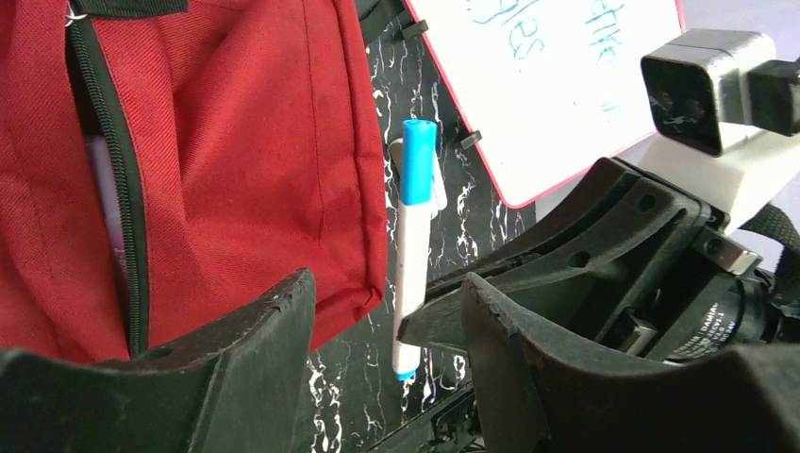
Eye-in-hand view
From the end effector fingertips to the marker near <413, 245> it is 2 centimeters.
